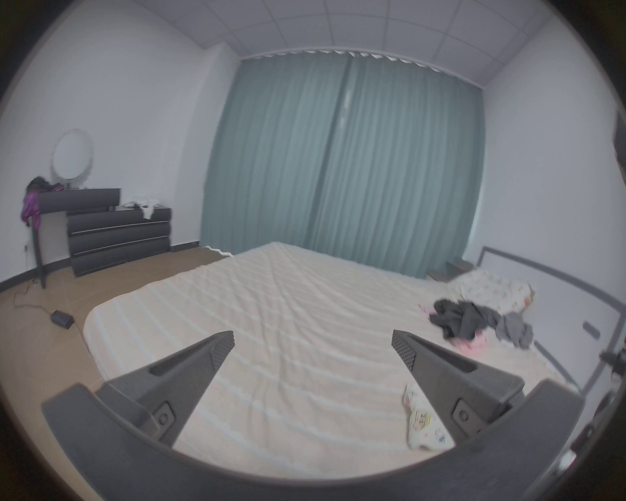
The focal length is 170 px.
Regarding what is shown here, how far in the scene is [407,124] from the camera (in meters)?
1.359

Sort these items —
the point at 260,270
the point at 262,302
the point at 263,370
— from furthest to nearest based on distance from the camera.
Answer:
the point at 260,270 → the point at 262,302 → the point at 263,370

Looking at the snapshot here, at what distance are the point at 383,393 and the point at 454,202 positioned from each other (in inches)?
76.92

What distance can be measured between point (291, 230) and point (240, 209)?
0.715 m

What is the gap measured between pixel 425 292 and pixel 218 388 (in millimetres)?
1260

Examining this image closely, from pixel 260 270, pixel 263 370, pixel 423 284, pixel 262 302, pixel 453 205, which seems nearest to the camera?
pixel 263 370

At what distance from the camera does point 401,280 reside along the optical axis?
3.970ft

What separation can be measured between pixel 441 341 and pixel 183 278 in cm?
112.8

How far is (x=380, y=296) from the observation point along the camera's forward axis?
886 millimetres

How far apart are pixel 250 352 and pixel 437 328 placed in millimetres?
775

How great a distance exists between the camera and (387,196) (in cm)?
157.5

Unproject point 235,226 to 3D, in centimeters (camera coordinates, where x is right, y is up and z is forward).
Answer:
(-96.9, 29.7, 200.1)

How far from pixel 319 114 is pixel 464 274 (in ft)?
7.001

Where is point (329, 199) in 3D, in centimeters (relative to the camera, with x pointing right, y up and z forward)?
(17.8, 53.1, 170.2)

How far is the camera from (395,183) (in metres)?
1.528

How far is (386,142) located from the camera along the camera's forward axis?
145.7cm

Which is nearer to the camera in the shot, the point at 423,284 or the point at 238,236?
the point at 423,284

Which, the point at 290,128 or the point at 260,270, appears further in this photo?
the point at 290,128

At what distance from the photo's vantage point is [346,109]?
4.772ft

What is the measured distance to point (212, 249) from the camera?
2.157m

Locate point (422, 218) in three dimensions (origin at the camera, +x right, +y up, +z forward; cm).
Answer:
(113.1, 33.5, 153.8)

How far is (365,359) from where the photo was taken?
0.426 metres

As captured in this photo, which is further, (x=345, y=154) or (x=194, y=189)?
(x=194, y=189)
